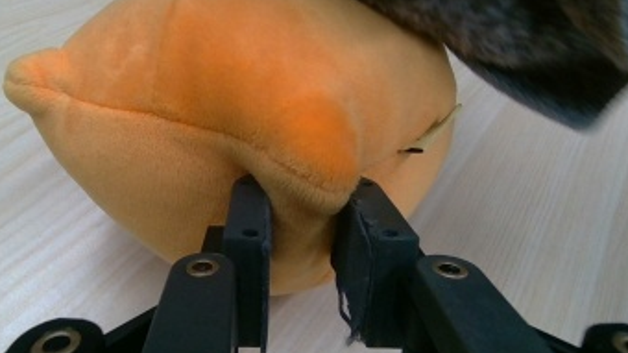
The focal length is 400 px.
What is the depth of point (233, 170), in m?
0.097
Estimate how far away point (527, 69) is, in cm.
11.6
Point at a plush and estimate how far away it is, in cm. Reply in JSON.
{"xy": [233, 74], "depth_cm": 8.9}
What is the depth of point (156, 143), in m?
0.095
